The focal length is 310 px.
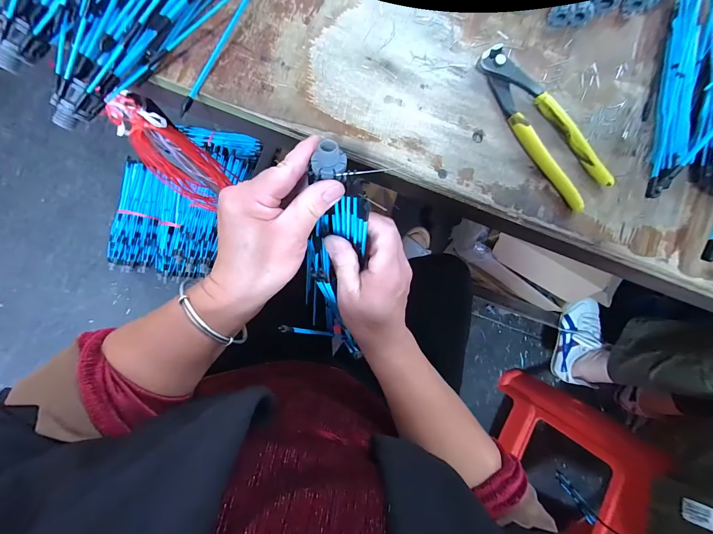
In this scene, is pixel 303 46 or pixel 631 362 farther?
pixel 631 362

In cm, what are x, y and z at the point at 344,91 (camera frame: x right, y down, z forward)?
(-1.1, -15.7, 28.1)

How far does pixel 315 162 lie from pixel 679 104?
14.08 inches

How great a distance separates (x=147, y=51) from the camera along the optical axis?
0.248 m

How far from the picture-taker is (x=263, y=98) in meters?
0.271

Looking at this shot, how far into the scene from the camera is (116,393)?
0.209 m

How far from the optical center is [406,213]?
1.094m

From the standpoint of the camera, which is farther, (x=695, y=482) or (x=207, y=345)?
(x=695, y=482)

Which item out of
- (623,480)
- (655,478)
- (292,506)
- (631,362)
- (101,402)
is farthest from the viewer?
(631,362)

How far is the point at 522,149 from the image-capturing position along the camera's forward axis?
29.3cm

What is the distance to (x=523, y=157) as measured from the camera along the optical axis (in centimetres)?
29.4

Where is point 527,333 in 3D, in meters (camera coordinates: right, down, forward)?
(0.609, 0.238, 1.116)

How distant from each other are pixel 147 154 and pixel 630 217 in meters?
0.602

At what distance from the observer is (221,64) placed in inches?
10.59

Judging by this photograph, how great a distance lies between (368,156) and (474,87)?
0.125 metres

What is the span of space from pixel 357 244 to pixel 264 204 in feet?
0.283

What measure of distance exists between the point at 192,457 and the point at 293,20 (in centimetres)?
34.1

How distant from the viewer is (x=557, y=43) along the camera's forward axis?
0.312 meters

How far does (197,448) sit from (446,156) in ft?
0.927

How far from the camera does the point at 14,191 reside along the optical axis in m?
1.006

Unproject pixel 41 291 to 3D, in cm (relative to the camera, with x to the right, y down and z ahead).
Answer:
(-97.9, 7.5, 97.4)

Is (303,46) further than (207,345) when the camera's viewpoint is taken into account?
Yes

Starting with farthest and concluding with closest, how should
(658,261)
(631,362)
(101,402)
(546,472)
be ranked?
(546,472)
(631,362)
(658,261)
(101,402)
